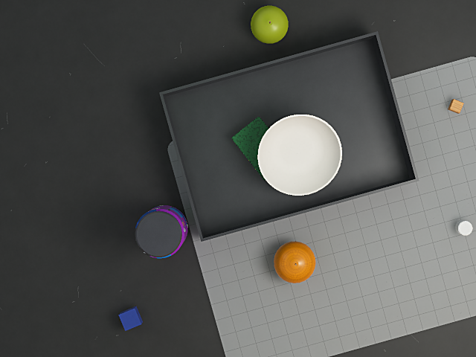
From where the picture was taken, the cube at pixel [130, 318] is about 6.6 feet away.
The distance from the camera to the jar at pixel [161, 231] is 6.2 feet.
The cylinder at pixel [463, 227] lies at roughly 6.6 feet from the camera.
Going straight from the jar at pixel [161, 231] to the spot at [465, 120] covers 1.9 feet.
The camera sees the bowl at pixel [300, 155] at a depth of 6.5 feet.
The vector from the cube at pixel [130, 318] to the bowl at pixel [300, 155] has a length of 1.3 feet.
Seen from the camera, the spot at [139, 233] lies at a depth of 6.2 feet.
